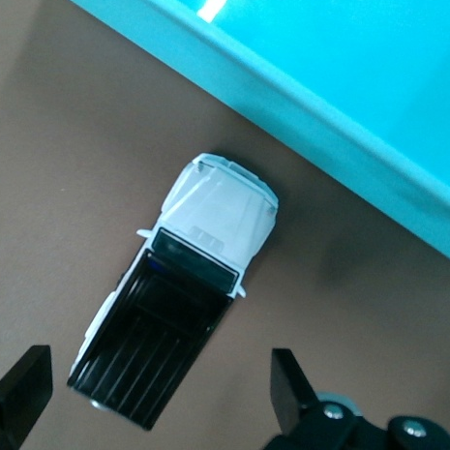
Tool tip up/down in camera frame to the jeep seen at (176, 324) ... up
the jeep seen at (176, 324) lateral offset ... right: 6 millimetres
